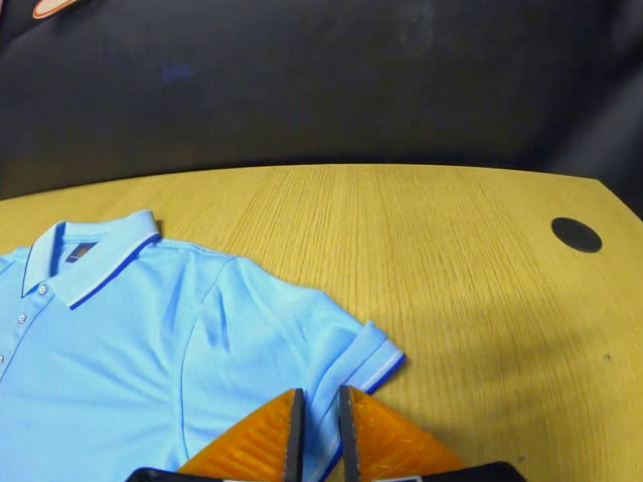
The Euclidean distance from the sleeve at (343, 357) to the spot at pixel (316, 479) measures 7.2 centimetres.
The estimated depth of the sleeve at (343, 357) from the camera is 15.4 centimetres.
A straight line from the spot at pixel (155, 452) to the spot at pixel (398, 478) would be 12.3 centimetres long.
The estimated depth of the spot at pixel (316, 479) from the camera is 10.0 centimetres.
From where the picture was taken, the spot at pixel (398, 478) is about 6.7 centimetres away.
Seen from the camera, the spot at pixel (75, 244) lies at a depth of 27.6 centimetres.
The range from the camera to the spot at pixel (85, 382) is 14.2 centimetres.
